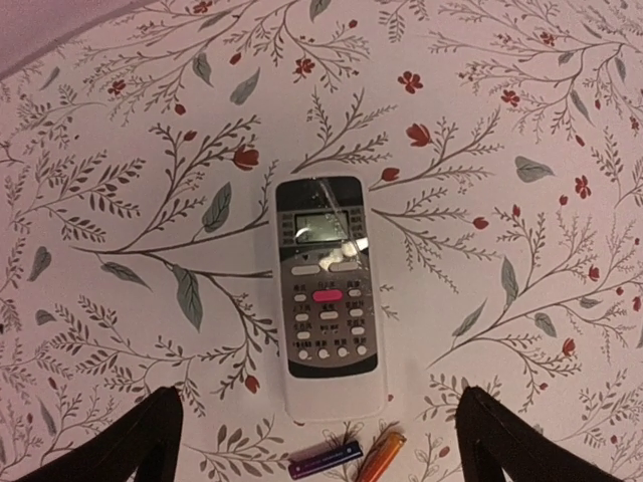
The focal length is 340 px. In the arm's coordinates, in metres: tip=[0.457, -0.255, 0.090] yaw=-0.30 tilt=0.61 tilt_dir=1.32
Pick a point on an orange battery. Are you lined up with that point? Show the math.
Orange battery: at (378, 464)
Spot straight below the gripper: (323, 365)
Offset right in the picture: about 0.032 m
Offset up in the picture: about -0.062 m
Picture right, in the arm's axes = (cos(yaw), sin(yaw)) = (cos(-0.30), sin(-0.30)) = (0.955, -0.296)
Picture up, in the arm's axes = (-sin(yaw), cos(yaw)) = (0.296, 0.955)
Move = offset right * picture right + offset up * picture up = 0.032 * (0.955, -0.296) + (-0.062) * (0.296, 0.955) = (0.012, -0.069) m
Target = tip + move = (0.457, -0.255) + (0.012, -0.069) = (0.469, -0.324) m
Distance to move = sqrt(0.012^2 + (-0.069)^2) = 0.070 m
Lined up (within 0.02 m)? 0.070 >= 0.02, so no
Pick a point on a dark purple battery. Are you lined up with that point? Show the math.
Dark purple battery: at (311, 466)
Spot straight below the gripper: (323, 365)
Offset right in the picture: about -0.005 m
Offset up in the picture: about -0.063 m
Picture right, in the arm's axes = (cos(yaw), sin(yaw)) = (cos(-0.30), sin(-0.30)) = (0.955, -0.296)
Picture up, in the arm's axes = (-sin(yaw), cos(yaw)) = (0.296, 0.955)
Move = offset right * picture right + offset up * picture up = -0.005 * (0.955, -0.296) + (-0.063) * (0.296, 0.955) = (-0.023, -0.059) m
Target = tip + move = (0.457, -0.255) + (-0.023, -0.059) = (0.434, -0.314) m
Distance to move = sqrt((-0.023)^2 + (-0.059)^2) = 0.063 m
Lined up (within 0.02 m)? 0.063 >= 0.02, so no
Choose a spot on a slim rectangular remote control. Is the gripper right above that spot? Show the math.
Slim rectangular remote control: at (332, 343)
Spot straight below the gripper: (323, 365)
Offset right in the picture: about 0.005 m
Offset up in the picture: about 0.012 m
Picture right, in the arm's axes = (cos(yaw), sin(yaw)) = (cos(-0.30), sin(-0.30)) = (0.955, -0.296)
Picture up, in the arm's axes = (-sin(yaw), cos(yaw)) = (0.296, 0.955)
Move = offset right * picture right + offset up * picture up = 0.005 * (0.955, -0.296) + 0.012 * (0.296, 0.955) = (0.008, 0.010) m
Target = tip + move = (0.457, -0.255) + (0.008, 0.010) = (0.465, -0.245) m
Distance to move = sqrt(0.008^2 + 0.010^2) = 0.013 m
Lined up (within 0.02 m)? 0.013 < 0.02, so yes
